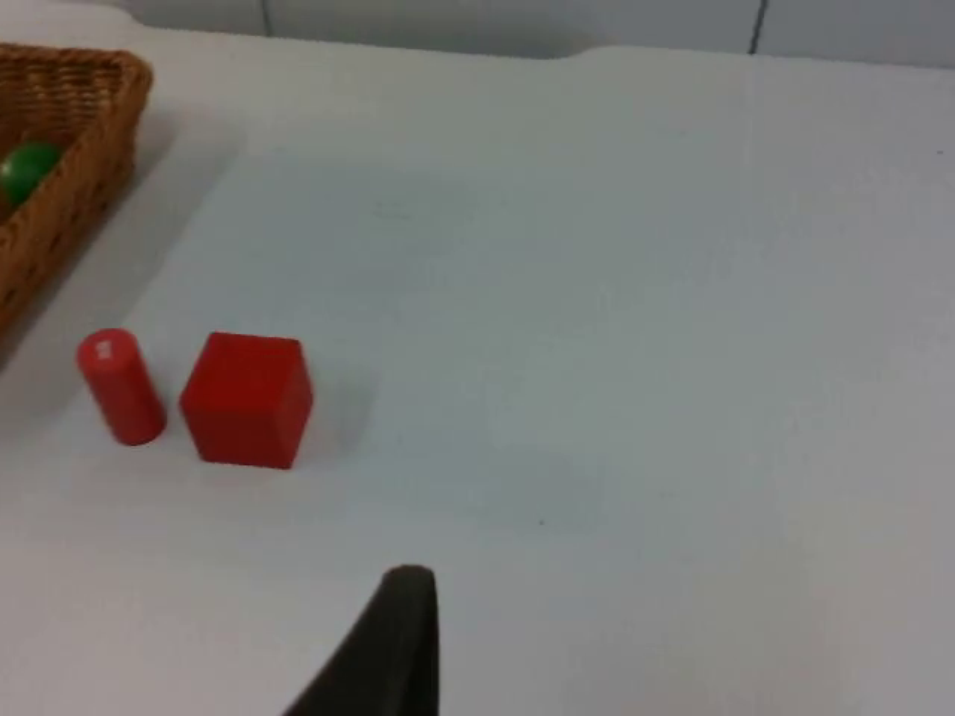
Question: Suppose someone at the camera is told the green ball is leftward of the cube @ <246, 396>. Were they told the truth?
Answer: yes

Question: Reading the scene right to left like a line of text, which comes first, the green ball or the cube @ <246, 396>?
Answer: the cube

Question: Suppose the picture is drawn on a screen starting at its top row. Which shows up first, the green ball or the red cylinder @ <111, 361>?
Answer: the green ball

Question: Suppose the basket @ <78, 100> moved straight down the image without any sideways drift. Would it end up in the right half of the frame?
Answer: no

